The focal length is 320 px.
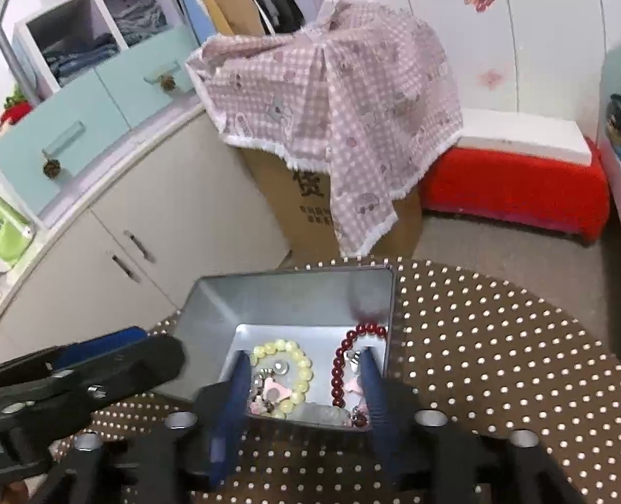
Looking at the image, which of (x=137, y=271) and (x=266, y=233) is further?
(x=266, y=233)

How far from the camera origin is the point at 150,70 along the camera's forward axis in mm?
771

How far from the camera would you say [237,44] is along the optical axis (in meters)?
0.809

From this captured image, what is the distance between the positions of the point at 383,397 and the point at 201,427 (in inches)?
2.13

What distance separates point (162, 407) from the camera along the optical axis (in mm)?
231

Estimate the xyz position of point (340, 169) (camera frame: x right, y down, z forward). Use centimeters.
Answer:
(6.8, -18.6, 69.8)

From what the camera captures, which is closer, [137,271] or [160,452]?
[160,452]

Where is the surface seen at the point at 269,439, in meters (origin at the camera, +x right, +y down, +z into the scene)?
(-0.027, 0.126, 0.187)

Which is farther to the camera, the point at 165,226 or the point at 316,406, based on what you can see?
the point at 165,226

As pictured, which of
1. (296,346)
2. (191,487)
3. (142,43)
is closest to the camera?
(191,487)

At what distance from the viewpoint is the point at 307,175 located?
3.053ft

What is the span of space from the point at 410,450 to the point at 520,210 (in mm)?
1238

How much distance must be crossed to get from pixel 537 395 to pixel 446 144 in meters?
1.027

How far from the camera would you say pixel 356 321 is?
224mm

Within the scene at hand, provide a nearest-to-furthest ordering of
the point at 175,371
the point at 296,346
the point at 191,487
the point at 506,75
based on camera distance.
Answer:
1. the point at 191,487
2. the point at 175,371
3. the point at 296,346
4. the point at 506,75

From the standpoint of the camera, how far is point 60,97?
1.867 feet

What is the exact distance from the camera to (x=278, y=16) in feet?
3.283

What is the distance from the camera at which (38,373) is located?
0.111m

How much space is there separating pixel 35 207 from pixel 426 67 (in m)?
1.223

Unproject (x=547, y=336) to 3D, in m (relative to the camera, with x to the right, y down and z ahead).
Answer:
(0.166, 0.053, 0.170)

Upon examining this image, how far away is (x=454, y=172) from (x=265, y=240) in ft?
2.478

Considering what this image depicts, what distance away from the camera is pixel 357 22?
0.889 metres

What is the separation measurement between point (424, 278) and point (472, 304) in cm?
4.6
